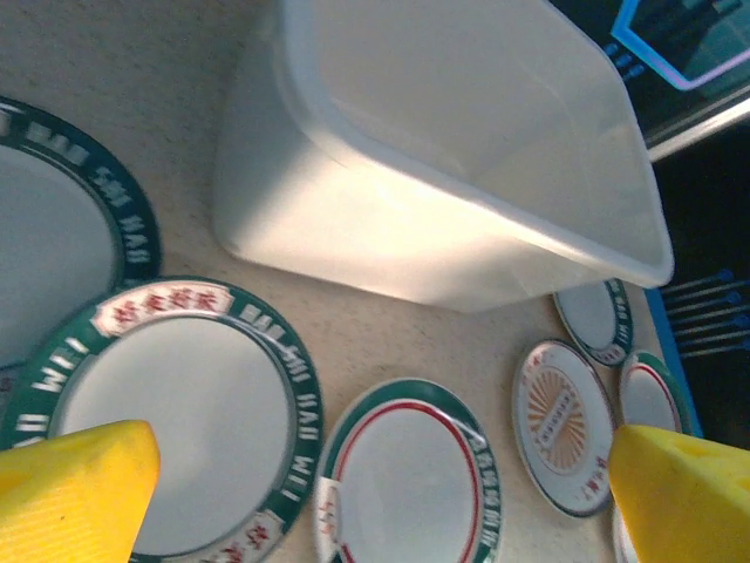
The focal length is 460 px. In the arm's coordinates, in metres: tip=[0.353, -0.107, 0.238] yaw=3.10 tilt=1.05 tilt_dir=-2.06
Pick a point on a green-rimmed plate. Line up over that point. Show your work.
Green-rimmed plate: pixel (164, 429)
Spot straight below the gripper: (146, 471)
Error right in the image ≈ 0.006 m
Error up in the image ≈ 0.022 m
Image right, in the arm's axes = (cos(yaw), sin(yaw)) = (cos(3.10), sin(3.10)) = (-0.999, 0.042)
Image up, in the arm's axes = (-sin(yaw), cos(yaw)) = (-0.042, -0.999)
Move = error right × image right + error up × image up = 0.006 × (-0.999, 0.042) + 0.022 × (-0.042, -0.999) = (-0.007, -0.022) m
New position = tip + move = (0.353, -0.107) + (-0.007, -0.022) = (0.346, -0.129) m
Length of the move = √((-0.007)² + (-0.022)²) = 0.023 m
Lined up before the move (within 0.02 m)? 0.023 ≥ 0.02, so no
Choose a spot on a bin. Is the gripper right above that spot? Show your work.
Bin: pixel (445, 153)
Spot straight below the gripper: (146, 471)
Error right in the image ≈ 0.236 m
Error up in the image ≈ 0.327 m
Image right, in the arm's axes = (cos(yaw), sin(yaw)) = (cos(3.10), sin(3.10)) = (-0.999, 0.042)
Image up, in the arm's axes = (-sin(yaw), cos(yaw)) = (-0.042, -0.999)
Move = error right × image right + error up × image up = 0.236 × (-0.999, 0.042) + 0.327 × (-0.042, -0.999) = (-0.249, -0.317) m
New position = tip + move = (0.353, -0.107) + (-0.249, -0.317) = (0.104, -0.424) m
Length of the move = √((-0.249)² + (-0.317)²) = 0.403 m
Lined up (within 0.02 m)? 0.403 ≥ 0.02, so no
